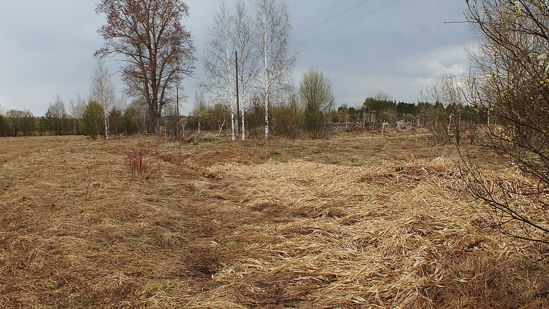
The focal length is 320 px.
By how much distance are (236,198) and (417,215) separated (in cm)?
341

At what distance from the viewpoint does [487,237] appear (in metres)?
3.21

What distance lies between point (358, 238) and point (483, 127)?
200 centimetres

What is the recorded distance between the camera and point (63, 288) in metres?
2.89

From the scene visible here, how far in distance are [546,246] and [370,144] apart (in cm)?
1280

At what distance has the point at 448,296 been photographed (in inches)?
94.9

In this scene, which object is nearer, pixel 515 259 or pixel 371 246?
pixel 515 259

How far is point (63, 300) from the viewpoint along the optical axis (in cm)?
271

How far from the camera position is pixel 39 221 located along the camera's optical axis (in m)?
4.62

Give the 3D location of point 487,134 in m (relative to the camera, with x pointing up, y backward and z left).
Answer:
(0.14, -2.10, -1.44)

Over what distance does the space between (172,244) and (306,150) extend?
9.79 meters

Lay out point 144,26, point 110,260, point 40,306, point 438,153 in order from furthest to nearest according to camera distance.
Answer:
1. point 144,26
2. point 438,153
3. point 110,260
4. point 40,306

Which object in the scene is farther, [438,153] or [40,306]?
[438,153]

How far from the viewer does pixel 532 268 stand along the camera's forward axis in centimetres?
259

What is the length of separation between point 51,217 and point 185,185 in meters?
2.97

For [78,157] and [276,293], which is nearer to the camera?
[276,293]

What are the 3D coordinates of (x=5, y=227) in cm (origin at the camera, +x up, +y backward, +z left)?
(-97, -433, 358)

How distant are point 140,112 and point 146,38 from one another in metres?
16.9

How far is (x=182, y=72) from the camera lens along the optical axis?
71.2ft

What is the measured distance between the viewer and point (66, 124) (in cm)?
3916

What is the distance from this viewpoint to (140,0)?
2052 cm

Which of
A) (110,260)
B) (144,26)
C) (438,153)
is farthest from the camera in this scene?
(144,26)

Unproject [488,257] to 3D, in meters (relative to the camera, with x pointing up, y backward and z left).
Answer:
(-0.94, -2.84, -1.95)
